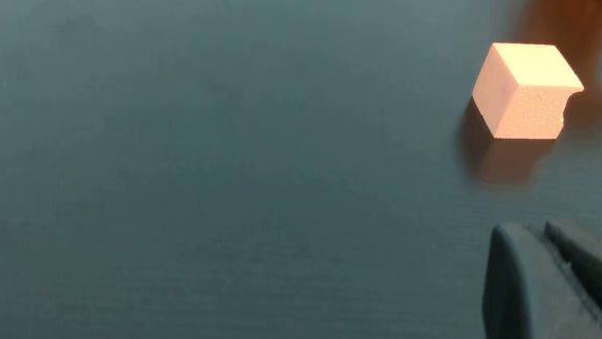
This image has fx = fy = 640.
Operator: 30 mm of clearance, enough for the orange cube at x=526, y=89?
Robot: nope
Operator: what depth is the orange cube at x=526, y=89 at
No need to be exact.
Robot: 13 in
